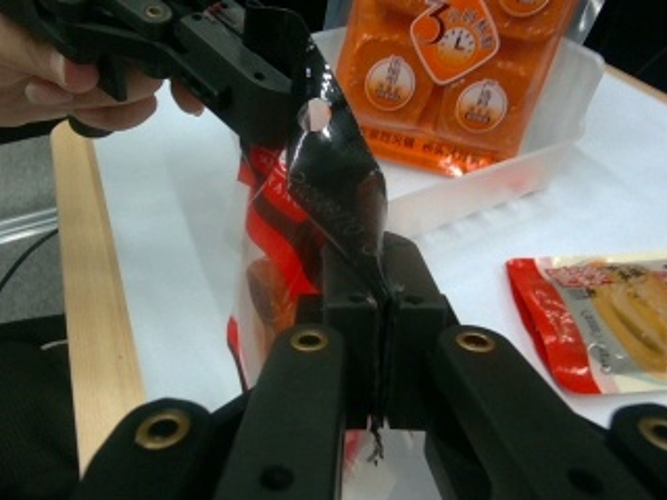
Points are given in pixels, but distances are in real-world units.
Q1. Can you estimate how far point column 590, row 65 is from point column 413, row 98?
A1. 11.7 cm

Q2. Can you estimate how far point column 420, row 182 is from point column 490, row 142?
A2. 5.9 cm

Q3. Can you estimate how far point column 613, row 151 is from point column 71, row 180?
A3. 46.6 cm

